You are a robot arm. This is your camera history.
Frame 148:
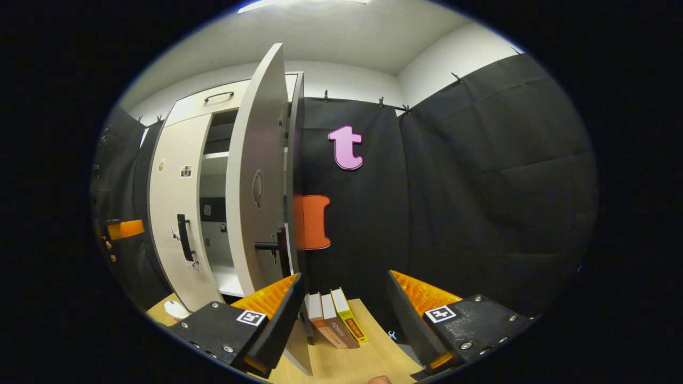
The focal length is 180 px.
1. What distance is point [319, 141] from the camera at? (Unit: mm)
Approx. 438 mm.
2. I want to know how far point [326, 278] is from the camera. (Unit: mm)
Approx. 405 mm.
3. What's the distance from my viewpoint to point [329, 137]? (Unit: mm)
Approx. 444 mm.
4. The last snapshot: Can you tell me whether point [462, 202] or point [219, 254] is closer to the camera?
Point [219, 254].
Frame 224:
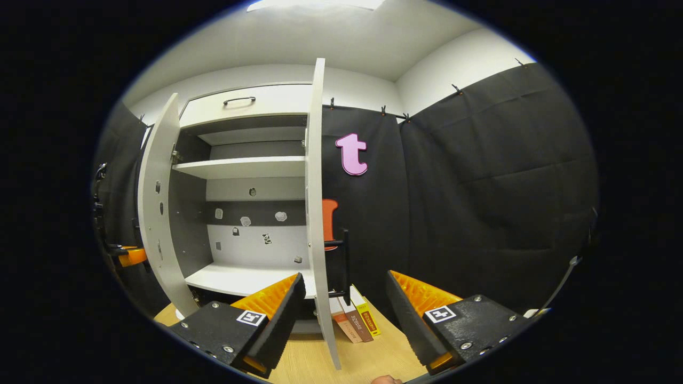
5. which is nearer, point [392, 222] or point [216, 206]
Point [216, 206].
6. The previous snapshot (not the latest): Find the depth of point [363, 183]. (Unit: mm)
Approx. 470 mm.
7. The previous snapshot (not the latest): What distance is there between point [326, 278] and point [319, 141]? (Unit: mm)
Approx. 421 mm.
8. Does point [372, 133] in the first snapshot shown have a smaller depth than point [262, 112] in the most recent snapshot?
Nope.
